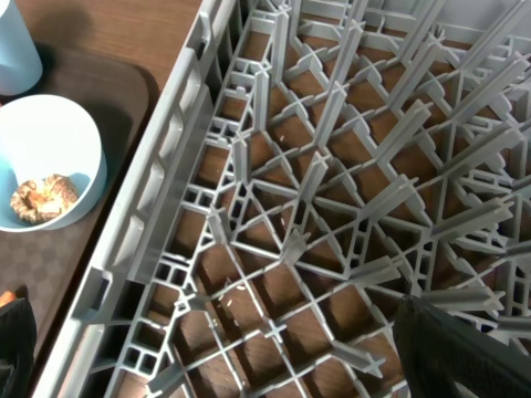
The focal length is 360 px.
(1) Tell me the gap between the fingertips and the light blue cup located at (34, 142). Tell me briefly.
Solution: The distance from the fingertips to the light blue cup located at (34, 142) is 29.9 centimeters.
